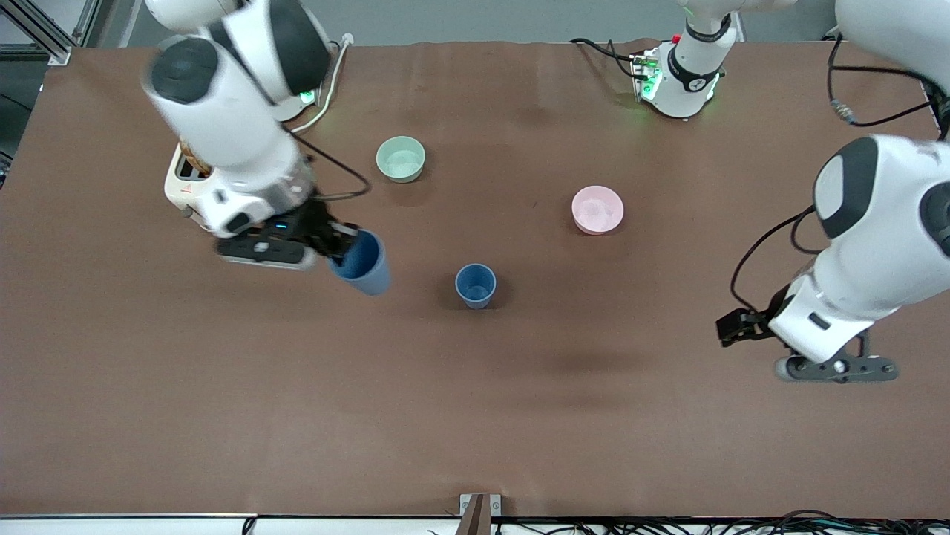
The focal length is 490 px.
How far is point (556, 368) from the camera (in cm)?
105.8
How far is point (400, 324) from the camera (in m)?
1.10
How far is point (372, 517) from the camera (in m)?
0.97
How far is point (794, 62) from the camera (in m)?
1.34
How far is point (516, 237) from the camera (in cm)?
116.8
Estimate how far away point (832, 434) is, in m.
1.00
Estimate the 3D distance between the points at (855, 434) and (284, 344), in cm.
121.4
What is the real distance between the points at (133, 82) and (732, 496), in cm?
176.9
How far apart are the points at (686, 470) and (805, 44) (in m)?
1.20
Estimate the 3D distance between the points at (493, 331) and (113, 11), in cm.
283.8
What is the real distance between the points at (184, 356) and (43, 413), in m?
0.30
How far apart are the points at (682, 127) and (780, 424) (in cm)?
73.8
